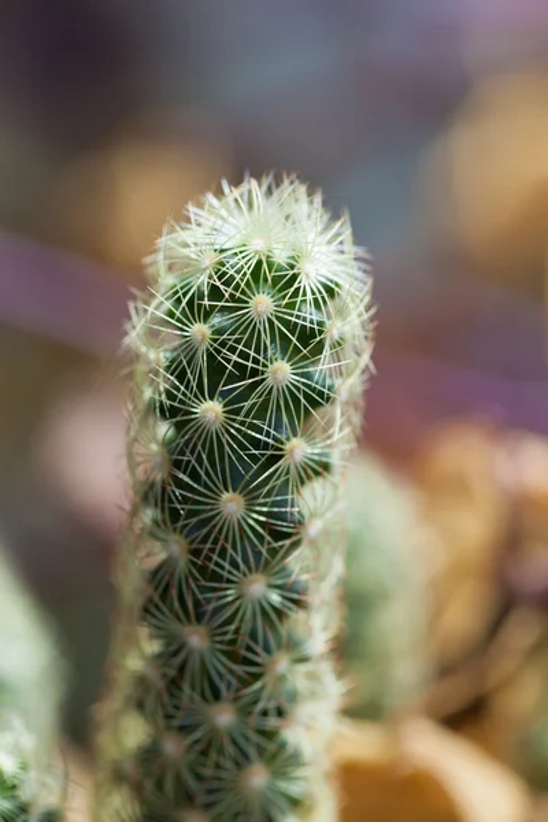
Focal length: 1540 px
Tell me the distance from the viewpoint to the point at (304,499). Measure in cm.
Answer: 11.6 cm
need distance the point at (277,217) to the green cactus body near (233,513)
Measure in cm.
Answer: 2.2 cm
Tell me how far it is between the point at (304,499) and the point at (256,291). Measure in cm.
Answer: 1.6 cm
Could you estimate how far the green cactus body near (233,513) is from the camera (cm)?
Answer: 11.3 cm
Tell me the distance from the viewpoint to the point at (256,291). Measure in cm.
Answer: 11.1 cm
